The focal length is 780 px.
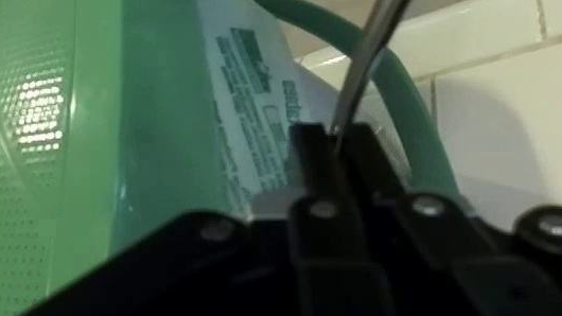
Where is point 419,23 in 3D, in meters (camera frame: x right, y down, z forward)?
(0.078, -0.077, 0.447)

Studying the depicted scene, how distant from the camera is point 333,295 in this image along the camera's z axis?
0.101 m

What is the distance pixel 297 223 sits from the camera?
12.6 cm

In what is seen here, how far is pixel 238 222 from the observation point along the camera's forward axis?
0.126 metres

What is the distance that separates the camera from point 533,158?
390 millimetres

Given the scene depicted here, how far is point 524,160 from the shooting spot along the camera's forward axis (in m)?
0.393

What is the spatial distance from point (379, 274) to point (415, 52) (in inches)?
13.86

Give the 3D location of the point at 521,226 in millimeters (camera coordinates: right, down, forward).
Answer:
(39, 11, 134)

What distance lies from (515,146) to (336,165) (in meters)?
0.268

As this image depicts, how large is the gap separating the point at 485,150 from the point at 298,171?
0.276 metres

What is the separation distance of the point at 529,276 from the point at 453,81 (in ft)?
1.081

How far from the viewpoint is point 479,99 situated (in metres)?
0.415

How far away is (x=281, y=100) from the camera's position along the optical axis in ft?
0.830

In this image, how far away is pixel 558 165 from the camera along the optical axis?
381 millimetres

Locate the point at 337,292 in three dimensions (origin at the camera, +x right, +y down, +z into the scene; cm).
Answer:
(0.7, 1.7, 10.2)

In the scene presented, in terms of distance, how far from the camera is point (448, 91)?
16.86 inches
